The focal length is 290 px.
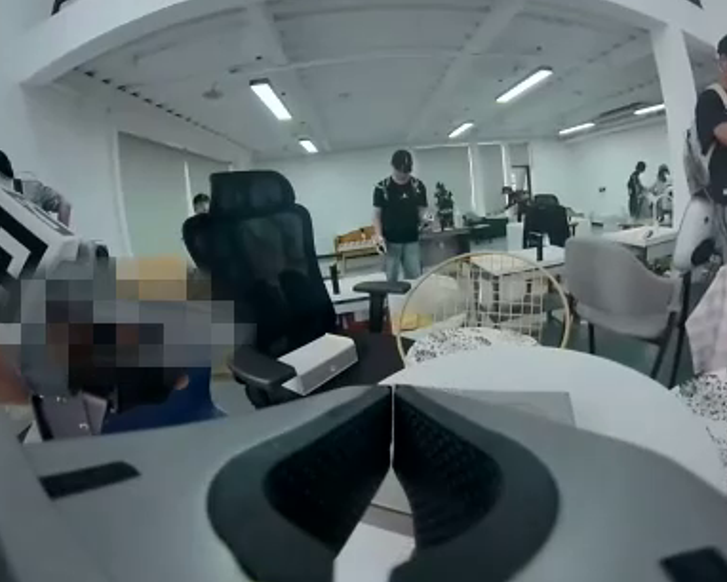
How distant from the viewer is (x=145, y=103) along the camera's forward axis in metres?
2.611

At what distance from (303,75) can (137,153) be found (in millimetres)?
2187

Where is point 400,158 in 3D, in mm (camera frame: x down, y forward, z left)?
(-1116, 2240, -300)

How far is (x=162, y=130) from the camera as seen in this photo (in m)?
3.043

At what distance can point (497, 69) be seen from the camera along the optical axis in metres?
2.692

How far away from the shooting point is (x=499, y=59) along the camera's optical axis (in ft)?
8.007

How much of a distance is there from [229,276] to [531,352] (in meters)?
0.886

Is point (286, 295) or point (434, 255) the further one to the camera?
point (434, 255)

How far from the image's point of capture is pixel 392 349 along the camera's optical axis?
1.018 metres

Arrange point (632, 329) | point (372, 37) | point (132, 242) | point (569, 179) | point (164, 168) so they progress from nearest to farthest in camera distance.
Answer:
point (632, 329)
point (372, 37)
point (132, 242)
point (164, 168)
point (569, 179)

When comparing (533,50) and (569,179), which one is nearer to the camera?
(533,50)

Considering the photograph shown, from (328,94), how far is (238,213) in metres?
3.386

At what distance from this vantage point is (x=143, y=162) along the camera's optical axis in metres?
2.893

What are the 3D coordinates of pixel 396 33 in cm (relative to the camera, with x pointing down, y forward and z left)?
(-237.8, 201.5, -25.0)

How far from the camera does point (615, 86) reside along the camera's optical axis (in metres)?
2.753

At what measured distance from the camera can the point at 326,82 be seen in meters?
3.015

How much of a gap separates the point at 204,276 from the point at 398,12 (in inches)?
98.55

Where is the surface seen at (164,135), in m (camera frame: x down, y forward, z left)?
(-1.923, 3.102, 2.691)

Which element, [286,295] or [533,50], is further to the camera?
[533,50]

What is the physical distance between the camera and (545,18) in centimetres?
157.9

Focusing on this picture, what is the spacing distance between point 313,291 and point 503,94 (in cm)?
377.5

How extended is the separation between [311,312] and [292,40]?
8.398 ft

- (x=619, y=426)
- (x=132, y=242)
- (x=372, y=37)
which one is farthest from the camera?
(x=132, y=242)
